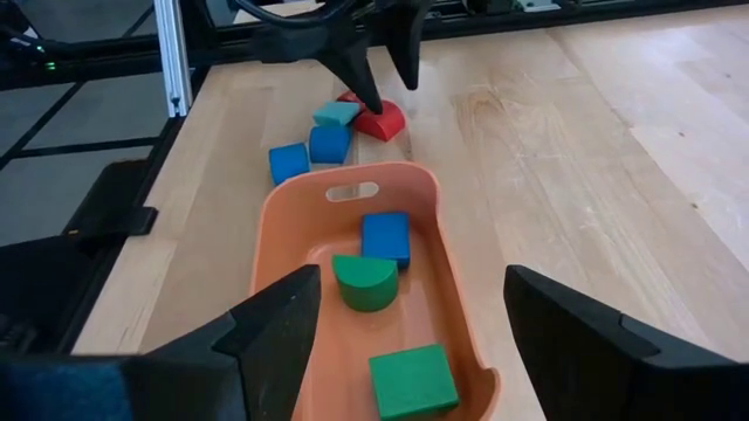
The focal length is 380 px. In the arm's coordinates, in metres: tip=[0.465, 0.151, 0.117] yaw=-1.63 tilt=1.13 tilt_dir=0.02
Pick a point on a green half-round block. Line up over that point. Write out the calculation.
Green half-round block: pixel (365, 274)
Going straight down, the gripper lands at: (433, 389)
Error right in the picture ~ -0.033 m
Error up in the picture ~ 0.065 m
Picture right, in the arm's axes = (cos(yaw), sin(yaw)) = (cos(-1.63), sin(-1.63)) = (-0.059, -0.998)
Picture up, in the arm's axes = (-sin(yaw), cos(yaw)) = (0.998, -0.059)
Move = error right * picture right + error up * picture up = -0.033 * (-0.059, -0.998) + 0.065 * (0.998, -0.059) = (0.067, 0.029) m
Target = tip + move = (0.465, 0.151) + (0.067, 0.029) = (0.532, 0.180) m
Length of the move = sqrt(0.067**2 + 0.029**2) = 0.073 m
Already lined up (within 0.02 m)? 0.073 >= 0.02, so no
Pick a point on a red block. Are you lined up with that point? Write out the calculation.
Red block: pixel (383, 126)
Going straight down, the gripper lands at: (433, 389)
Error right in the picture ~ -0.023 m
Error up in the picture ~ 0.222 m
Picture right, in the arm's axes = (cos(yaw), sin(yaw)) = (cos(-1.63), sin(-1.63)) = (-0.059, -0.998)
Picture up, in the arm's axes = (-sin(yaw), cos(yaw)) = (0.998, -0.059)
Move = error right * picture right + error up * picture up = -0.023 * (-0.059, -0.998) + 0.222 * (0.998, -0.059) = (0.223, 0.010) m
Target = tip + move = (0.465, 0.151) + (0.223, 0.010) = (0.688, 0.161) m
Length of the move = sqrt(0.223**2 + 0.010**2) = 0.223 m
Lined up (within 0.02 m)? 0.223 >= 0.02, so no
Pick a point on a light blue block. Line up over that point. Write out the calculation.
Light blue block: pixel (336, 112)
Going straight down, the gripper lands at: (433, 389)
Error right in the picture ~ -0.064 m
Error up in the picture ~ 0.242 m
Picture right, in the arm's axes = (cos(yaw), sin(yaw)) = (cos(-1.63), sin(-1.63)) = (-0.059, -0.998)
Picture up, in the arm's axes = (-sin(yaw), cos(yaw)) = (0.998, -0.059)
Move = error right * picture right + error up * picture up = -0.064 * (-0.059, -0.998) + 0.242 * (0.998, -0.059) = (0.245, 0.050) m
Target = tip + move = (0.465, 0.151) + (0.245, 0.050) = (0.710, 0.201) m
Length of the move = sqrt(0.245**2 + 0.050**2) = 0.250 m
Already lined up (within 0.02 m)? 0.250 >= 0.02, so no
